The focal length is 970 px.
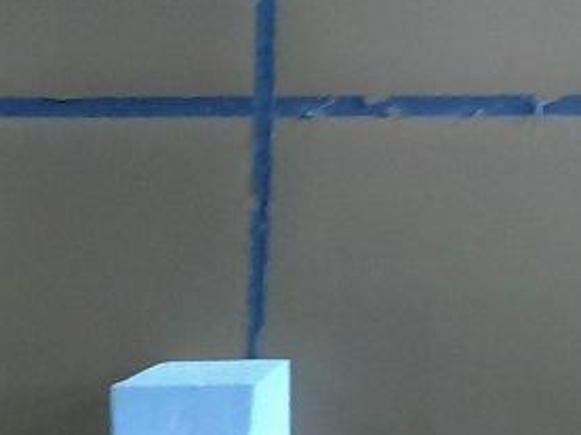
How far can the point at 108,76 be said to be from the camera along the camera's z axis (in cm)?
46.7

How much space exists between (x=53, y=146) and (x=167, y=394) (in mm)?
140

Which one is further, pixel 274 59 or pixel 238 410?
pixel 274 59

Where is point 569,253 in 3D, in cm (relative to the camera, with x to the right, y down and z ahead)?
(12.3, 1.6, 42.6)

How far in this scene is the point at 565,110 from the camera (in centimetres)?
42.5

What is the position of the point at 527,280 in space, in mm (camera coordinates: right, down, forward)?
(105, 28, 430)

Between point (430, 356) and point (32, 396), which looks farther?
point (32, 396)

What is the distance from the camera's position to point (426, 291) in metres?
0.439

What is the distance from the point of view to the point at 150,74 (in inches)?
18.23

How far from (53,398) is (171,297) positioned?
7.1 centimetres

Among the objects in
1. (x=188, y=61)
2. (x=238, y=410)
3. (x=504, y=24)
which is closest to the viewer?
(x=238, y=410)

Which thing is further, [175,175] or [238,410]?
[175,175]

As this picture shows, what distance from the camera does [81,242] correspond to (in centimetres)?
47.1

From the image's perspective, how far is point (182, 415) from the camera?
0.400 metres

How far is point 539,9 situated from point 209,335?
8.33 inches

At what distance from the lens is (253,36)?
0.453m

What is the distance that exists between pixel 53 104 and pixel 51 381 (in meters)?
0.128

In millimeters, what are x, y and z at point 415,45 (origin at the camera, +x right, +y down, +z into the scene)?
(57, -79, 438)

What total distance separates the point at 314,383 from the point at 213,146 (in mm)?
117

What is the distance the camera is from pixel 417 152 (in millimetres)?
438

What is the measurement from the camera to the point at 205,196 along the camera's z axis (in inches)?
18.06

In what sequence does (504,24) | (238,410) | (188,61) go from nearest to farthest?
(238,410), (504,24), (188,61)

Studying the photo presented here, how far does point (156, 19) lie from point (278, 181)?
0.097 m
